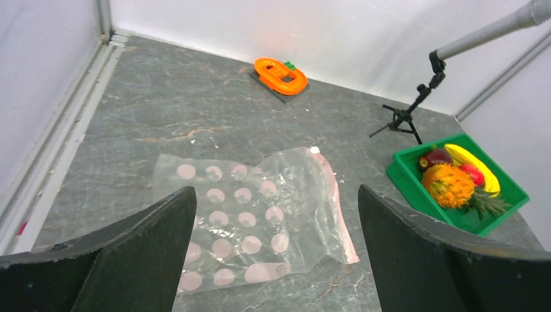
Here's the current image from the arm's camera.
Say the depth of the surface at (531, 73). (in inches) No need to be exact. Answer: 34 in
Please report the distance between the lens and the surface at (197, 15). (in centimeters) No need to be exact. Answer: 71 cm
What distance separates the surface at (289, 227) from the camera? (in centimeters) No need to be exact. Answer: 40 cm
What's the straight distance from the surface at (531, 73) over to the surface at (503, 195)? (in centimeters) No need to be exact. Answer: 40 cm
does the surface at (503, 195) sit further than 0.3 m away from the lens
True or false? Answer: True
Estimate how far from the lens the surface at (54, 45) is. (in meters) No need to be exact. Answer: 0.50 m
